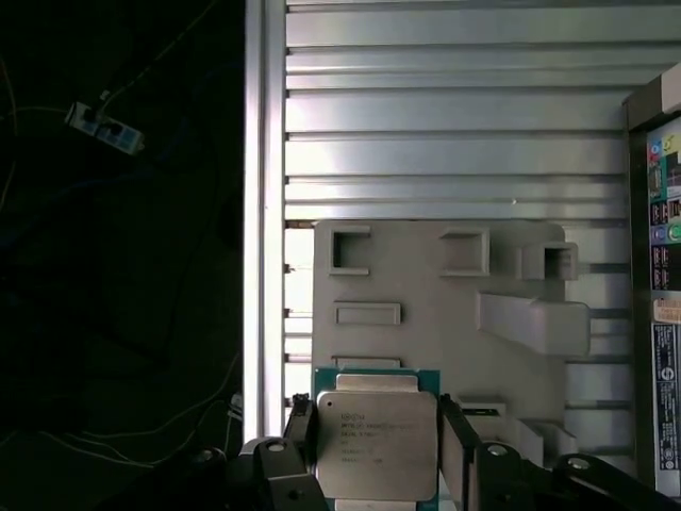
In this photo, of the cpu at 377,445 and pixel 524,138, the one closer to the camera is the cpu at 377,445.
